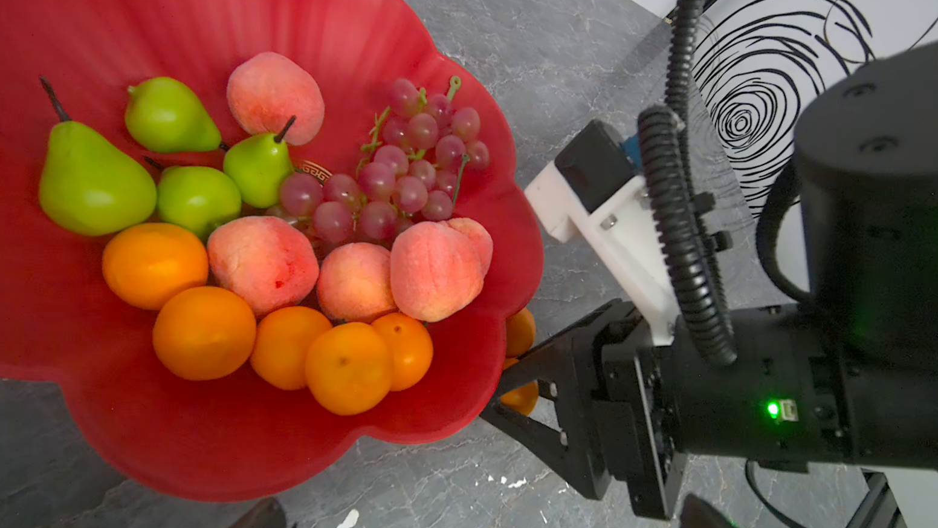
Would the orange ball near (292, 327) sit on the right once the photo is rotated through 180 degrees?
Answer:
yes
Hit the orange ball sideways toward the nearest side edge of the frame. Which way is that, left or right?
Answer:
left
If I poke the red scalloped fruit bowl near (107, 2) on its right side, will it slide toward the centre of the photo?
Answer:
no
